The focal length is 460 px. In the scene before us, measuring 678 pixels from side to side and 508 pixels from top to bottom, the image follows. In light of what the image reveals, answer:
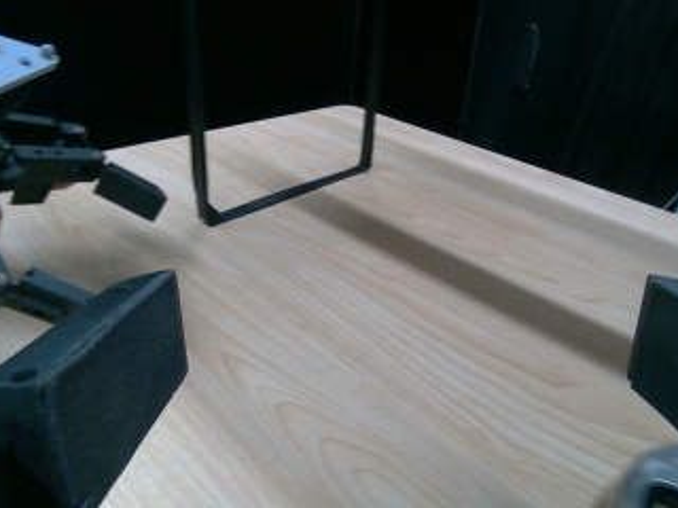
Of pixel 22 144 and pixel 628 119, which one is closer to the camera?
pixel 22 144

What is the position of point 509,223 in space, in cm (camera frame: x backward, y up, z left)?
(-41.4, 2.8, -15.7)

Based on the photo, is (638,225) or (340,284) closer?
(340,284)

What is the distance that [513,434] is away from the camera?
0.222 metres

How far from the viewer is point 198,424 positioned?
0.717ft

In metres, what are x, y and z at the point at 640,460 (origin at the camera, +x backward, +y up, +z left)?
(-0.213, -0.100, -0.146)

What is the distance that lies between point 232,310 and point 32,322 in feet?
0.361

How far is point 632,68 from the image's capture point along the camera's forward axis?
1.699m

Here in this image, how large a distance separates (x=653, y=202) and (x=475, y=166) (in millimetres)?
1664

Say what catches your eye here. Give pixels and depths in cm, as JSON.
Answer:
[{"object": "lid", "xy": [659, 479], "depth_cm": 19.9}]

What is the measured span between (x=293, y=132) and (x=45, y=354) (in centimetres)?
54.6

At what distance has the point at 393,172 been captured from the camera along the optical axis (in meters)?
0.496

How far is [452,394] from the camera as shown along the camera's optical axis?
24.2 cm

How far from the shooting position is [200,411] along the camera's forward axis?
22.5cm

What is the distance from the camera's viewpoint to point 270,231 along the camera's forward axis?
373mm

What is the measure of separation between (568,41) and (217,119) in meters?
1.350

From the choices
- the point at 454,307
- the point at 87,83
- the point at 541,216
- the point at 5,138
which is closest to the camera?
the point at 5,138

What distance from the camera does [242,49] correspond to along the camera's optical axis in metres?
1.265
